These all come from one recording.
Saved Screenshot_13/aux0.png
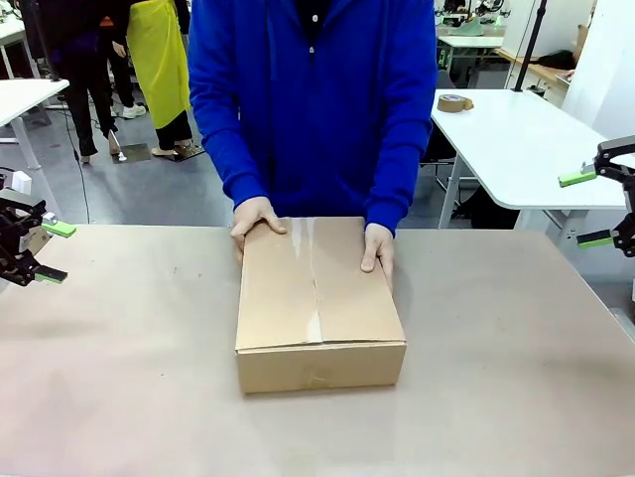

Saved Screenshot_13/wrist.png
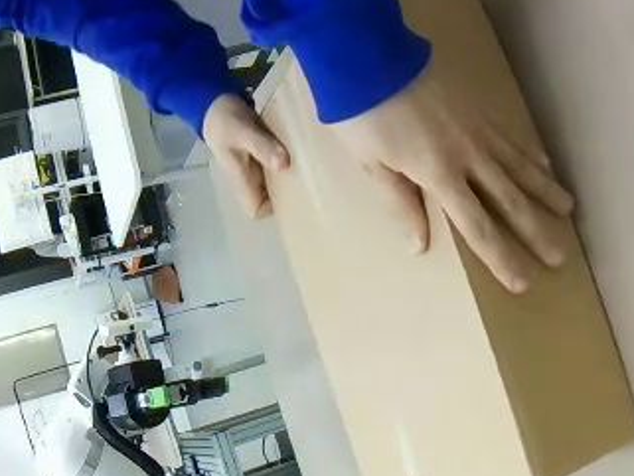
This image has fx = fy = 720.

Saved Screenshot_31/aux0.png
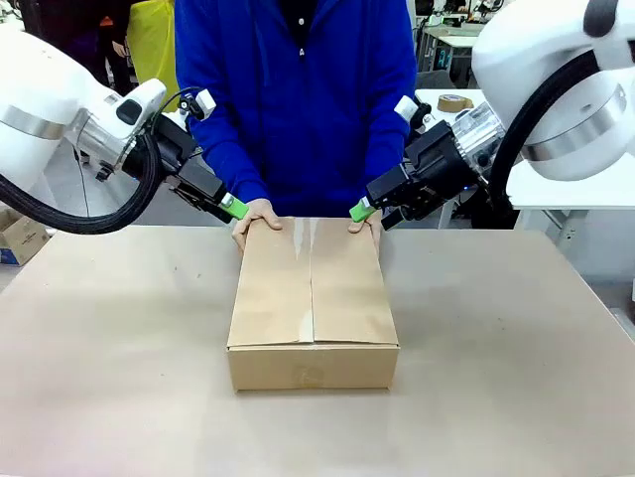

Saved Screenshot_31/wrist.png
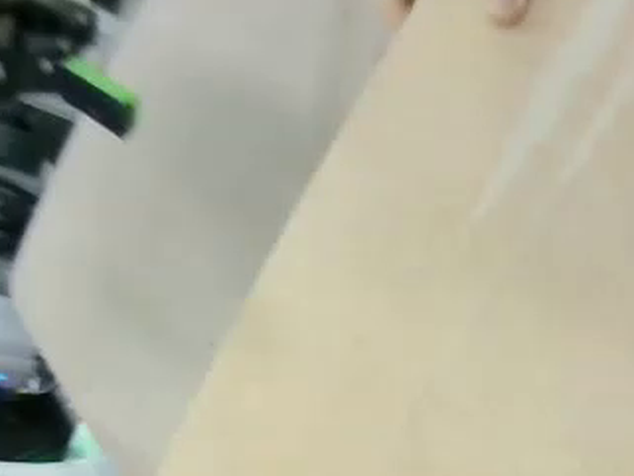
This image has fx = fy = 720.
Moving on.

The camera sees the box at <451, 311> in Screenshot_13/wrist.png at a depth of 17.1 inches.
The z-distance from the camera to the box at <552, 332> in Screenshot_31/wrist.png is 10.2 inches.
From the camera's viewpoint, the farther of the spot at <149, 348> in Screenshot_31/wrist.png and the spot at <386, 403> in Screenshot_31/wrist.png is the spot at <149, 348> in Screenshot_31/wrist.png.
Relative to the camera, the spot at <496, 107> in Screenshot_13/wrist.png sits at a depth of 18.1 inches.
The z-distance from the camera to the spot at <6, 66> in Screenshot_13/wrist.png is 259.5 inches.
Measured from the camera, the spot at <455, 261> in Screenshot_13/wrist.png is 16.6 inches away.
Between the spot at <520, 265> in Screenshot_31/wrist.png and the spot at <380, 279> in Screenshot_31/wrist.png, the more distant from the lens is the spot at <380, 279> in Screenshot_31/wrist.png.
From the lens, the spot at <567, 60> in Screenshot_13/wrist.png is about 17.0 inches away.
